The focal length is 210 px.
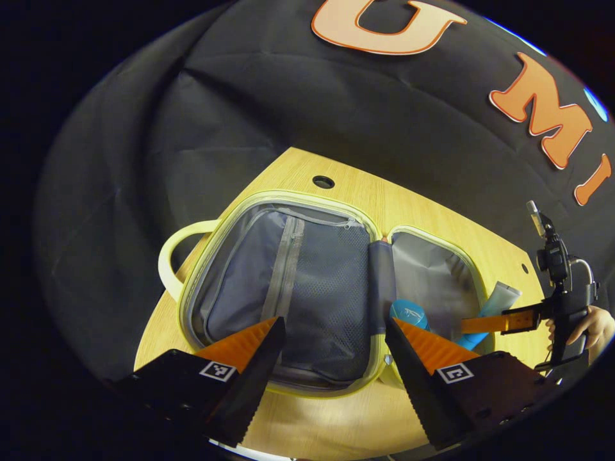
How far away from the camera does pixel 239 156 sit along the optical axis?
608mm

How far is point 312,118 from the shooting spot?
0.48 m

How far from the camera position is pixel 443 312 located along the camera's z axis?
0.29m

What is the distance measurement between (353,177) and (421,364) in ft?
1.94

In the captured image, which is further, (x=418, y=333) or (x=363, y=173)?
(x=363, y=173)

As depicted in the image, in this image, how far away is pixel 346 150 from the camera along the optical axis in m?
0.55

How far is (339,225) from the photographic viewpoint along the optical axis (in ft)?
1.15

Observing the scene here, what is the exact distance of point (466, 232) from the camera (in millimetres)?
539

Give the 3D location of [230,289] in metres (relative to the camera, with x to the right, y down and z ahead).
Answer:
(-0.098, 0.081, 0.232)

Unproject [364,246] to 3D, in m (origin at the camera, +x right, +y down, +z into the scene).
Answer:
(0.092, 0.029, 0.321)

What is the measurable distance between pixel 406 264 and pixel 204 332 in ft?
1.18

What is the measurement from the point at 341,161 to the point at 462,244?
0.47m

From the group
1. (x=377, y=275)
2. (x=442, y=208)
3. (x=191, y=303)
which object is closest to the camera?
(x=191, y=303)

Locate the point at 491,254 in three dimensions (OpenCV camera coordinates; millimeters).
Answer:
(629, 93, 495)

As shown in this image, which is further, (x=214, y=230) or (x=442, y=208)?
(x=442, y=208)

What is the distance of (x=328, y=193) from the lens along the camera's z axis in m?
0.49

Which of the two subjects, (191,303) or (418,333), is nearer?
(418,333)

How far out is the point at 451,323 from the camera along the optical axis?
0.27m

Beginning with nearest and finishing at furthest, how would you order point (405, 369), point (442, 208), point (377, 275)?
point (405, 369) < point (377, 275) < point (442, 208)

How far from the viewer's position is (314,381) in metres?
0.17

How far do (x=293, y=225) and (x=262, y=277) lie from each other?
0.365ft

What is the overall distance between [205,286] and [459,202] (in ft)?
2.38

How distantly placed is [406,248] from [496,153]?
1.410 feet
